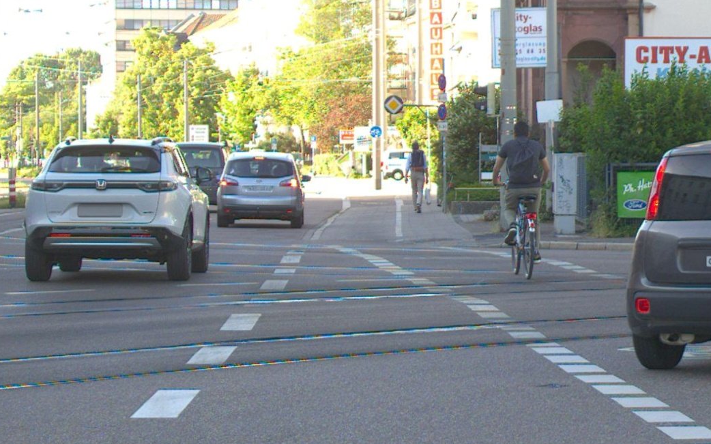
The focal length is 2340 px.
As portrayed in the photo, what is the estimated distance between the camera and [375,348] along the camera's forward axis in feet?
56.4

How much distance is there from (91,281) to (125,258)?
91 cm

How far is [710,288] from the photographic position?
46.3 ft

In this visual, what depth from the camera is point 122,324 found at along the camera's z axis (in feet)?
63.9

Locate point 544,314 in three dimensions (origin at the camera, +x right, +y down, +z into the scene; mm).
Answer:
(1659, 808, 20512)

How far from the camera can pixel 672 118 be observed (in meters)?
38.5

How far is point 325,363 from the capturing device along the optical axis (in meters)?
16.1

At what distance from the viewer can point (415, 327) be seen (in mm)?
19181

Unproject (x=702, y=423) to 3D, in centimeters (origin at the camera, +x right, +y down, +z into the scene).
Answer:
(184, 106, 1235)

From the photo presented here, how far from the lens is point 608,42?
60738 mm

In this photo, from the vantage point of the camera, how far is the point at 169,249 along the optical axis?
80.6 feet

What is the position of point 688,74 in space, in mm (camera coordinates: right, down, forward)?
(5668, -2495, 39603)

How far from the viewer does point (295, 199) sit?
49453 mm
